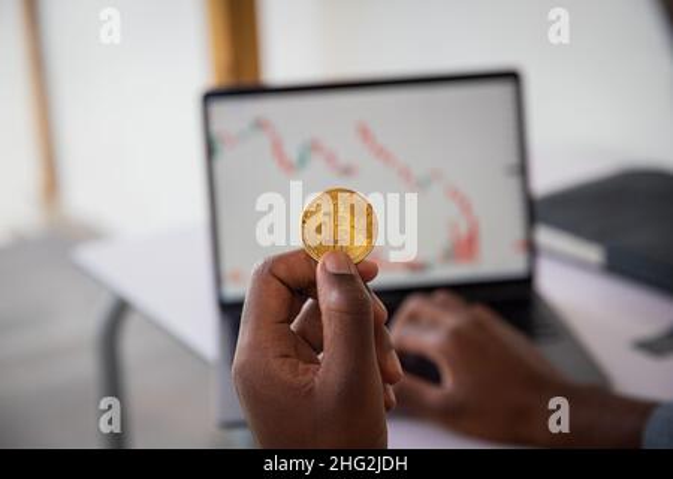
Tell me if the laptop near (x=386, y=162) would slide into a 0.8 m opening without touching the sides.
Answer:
Yep
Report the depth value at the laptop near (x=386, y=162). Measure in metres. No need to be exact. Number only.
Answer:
1.3
